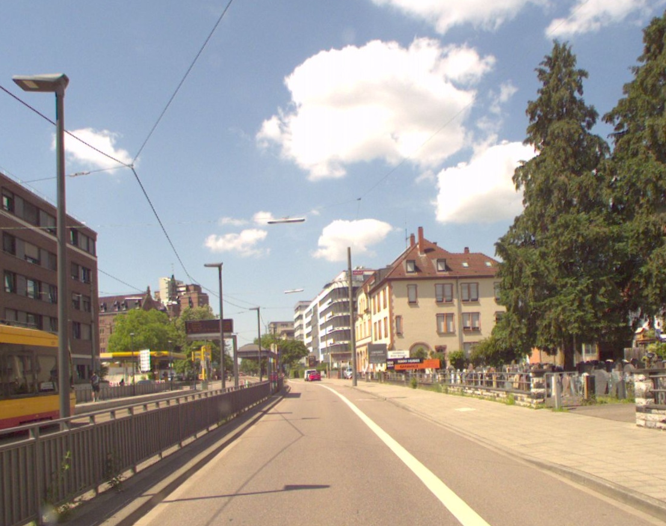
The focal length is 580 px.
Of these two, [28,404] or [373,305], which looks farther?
[373,305]

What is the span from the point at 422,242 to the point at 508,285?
44.2 metres

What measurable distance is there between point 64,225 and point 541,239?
2407 cm

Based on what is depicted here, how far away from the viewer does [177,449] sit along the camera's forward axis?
33.6 feet

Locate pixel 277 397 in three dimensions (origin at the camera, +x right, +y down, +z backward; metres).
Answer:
(-3.07, 7.31, -31.20)

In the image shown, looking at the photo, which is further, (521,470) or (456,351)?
(456,351)

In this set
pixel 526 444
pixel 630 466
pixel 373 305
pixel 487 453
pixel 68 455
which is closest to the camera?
pixel 68 455

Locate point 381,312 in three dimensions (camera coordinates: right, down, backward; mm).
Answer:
(5709, 6096, -70470)

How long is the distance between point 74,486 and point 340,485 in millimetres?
3135

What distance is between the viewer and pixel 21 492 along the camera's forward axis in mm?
4820

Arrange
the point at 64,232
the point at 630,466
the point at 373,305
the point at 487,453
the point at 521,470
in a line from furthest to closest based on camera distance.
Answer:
1. the point at 373,305
2. the point at 487,453
3. the point at 521,470
4. the point at 630,466
5. the point at 64,232

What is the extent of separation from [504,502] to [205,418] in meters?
8.76

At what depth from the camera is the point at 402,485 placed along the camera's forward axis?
694 centimetres

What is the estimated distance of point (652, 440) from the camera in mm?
9623

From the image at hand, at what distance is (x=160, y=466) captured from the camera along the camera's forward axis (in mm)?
8400

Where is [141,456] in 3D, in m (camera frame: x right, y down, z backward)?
(-2.84, 2.82, -8.23)

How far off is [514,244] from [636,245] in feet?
17.2

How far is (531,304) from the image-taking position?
979 inches

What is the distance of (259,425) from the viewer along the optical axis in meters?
15.7

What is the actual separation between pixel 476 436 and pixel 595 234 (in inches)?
610

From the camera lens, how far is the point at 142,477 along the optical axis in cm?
749

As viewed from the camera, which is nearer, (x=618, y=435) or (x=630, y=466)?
(x=630, y=466)

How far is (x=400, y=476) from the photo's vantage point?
7759mm
